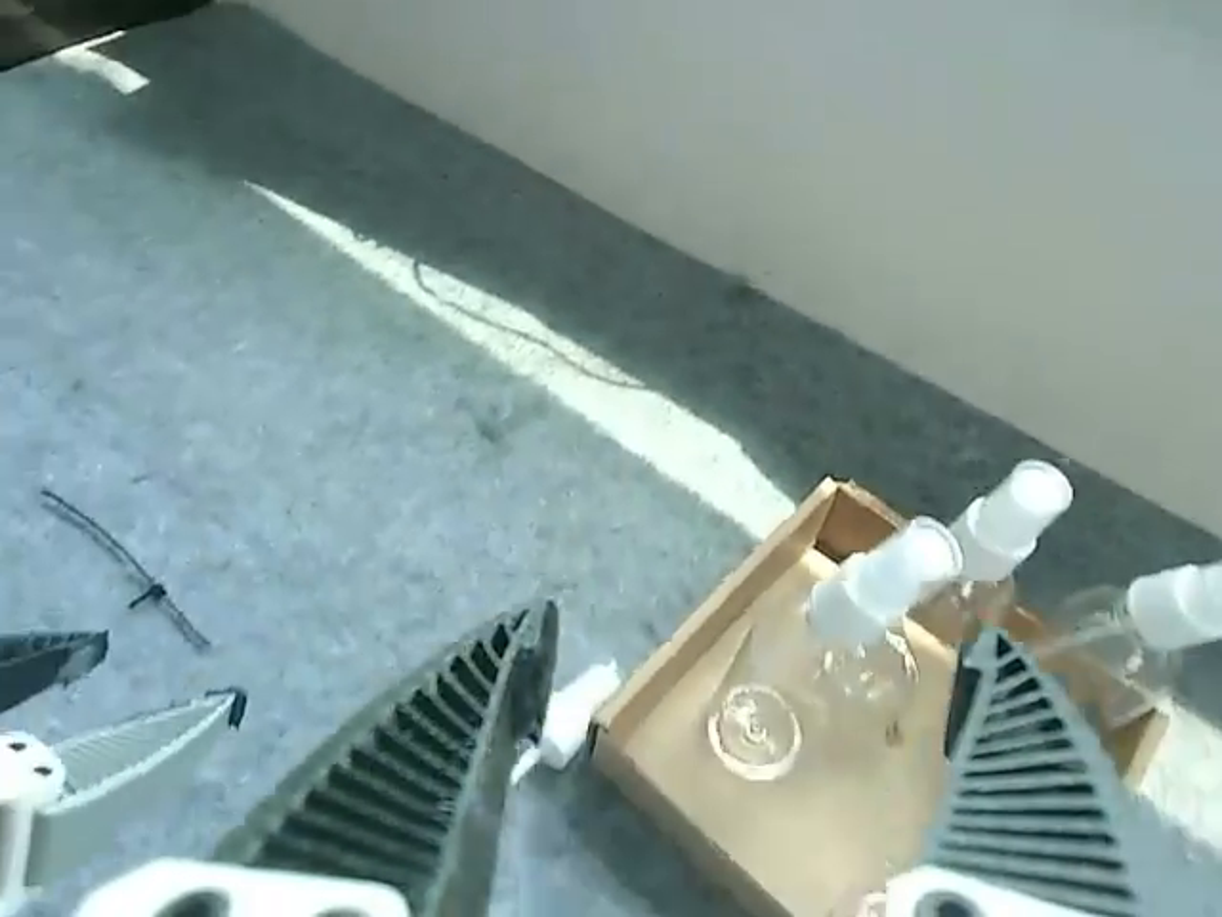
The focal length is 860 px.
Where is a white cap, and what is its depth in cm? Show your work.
Pixel: (999, 530)
Edge pixels: (984, 497), (1034, 547)
Apparent size = √((1034 - 984)² + (547 - 497)²) = 71 px
Real size ≈ 2.0 cm
Distance from the camera = focal length × real size / apparent size = 860 × 2.0 / 71 = 24.2 cm
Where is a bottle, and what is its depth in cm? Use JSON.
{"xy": [825, 667], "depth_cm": 26.8}
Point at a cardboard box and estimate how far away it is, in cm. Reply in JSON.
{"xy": [799, 845], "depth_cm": 31.2}
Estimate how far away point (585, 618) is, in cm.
35.8
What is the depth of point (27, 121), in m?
0.525
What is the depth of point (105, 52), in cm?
57.7
